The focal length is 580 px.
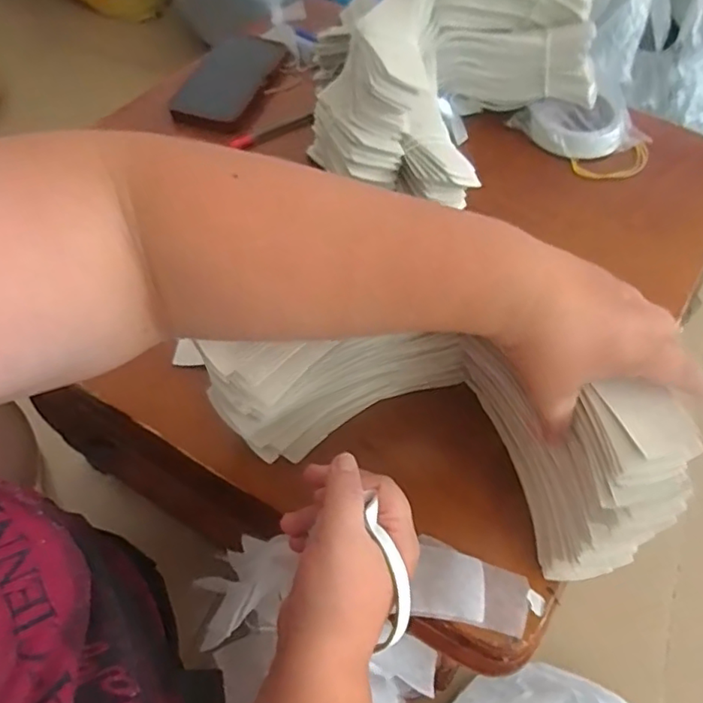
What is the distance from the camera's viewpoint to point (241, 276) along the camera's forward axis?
0.271 metres

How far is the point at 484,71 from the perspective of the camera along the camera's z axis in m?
0.659

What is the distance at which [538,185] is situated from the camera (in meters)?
0.617

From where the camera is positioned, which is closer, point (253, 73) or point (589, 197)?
point (589, 197)

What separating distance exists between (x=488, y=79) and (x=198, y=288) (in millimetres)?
523

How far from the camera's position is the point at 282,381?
35.5 cm

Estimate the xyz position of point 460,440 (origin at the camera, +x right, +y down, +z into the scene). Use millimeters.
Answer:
(86, 70, 445)

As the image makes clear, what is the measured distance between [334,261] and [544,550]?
259 millimetres

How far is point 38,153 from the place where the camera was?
249 mm

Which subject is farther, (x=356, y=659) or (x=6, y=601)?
(x=356, y=659)

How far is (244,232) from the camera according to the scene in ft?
0.850

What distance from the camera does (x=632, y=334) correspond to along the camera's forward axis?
0.309m

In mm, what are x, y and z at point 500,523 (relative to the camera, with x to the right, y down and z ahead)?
(110, 127, 414)

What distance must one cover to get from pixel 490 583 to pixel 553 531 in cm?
5.7

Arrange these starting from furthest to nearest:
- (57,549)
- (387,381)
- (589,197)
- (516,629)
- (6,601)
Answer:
(589,197) → (387,381) → (516,629) → (57,549) → (6,601)

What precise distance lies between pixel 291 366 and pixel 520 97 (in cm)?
48.0

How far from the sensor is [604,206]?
60.4 centimetres

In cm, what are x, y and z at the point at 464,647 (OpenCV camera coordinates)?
(7.7, 20.2, 37.7)

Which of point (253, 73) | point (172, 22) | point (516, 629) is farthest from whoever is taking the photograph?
point (172, 22)

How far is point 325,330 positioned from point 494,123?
475 mm

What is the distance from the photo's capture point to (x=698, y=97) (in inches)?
38.02

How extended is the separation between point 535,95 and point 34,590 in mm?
659

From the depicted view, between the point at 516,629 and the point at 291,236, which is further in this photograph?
the point at 516,629
